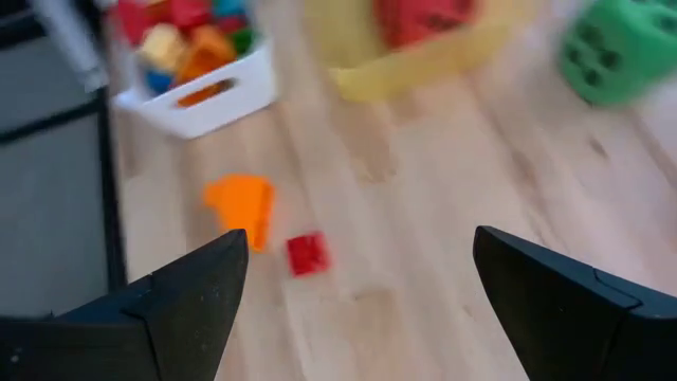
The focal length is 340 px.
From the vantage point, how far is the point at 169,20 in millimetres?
349

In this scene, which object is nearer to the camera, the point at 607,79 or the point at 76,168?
the point at 607,79

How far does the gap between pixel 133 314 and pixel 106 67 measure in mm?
446

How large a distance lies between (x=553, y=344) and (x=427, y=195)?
0.786ft

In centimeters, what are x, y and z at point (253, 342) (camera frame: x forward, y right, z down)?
(28.9, -7.0, 12.9)

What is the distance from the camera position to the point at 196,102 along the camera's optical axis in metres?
0.315

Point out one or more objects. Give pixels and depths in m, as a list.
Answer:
- red block (308, 254): 0.290 m

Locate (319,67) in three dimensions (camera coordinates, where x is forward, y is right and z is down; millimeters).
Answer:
(369, -18, -130)

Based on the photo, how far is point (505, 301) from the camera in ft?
0.299

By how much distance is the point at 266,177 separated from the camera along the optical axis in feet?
1.101

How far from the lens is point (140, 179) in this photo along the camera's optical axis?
0.352m

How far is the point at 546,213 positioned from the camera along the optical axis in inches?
11.51

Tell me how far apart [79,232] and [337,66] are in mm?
313

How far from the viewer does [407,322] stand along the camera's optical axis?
27.9 cm

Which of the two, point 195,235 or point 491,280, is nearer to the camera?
point 491,280

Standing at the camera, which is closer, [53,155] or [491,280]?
[491,280]

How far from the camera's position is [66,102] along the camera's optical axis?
40.0cm

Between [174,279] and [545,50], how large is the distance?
395 mm
